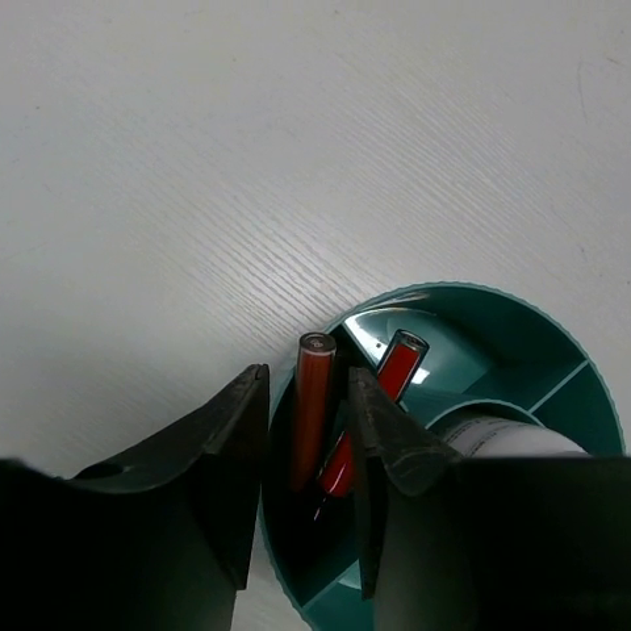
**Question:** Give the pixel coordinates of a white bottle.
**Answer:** (513,438)

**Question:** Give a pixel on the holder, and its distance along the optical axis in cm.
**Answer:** (533,345), 23 centimeters

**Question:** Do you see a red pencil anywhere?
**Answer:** yes

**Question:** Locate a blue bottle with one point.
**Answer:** blue bottle not visible

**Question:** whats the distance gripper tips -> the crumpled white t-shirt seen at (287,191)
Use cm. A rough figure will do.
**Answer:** not in the image

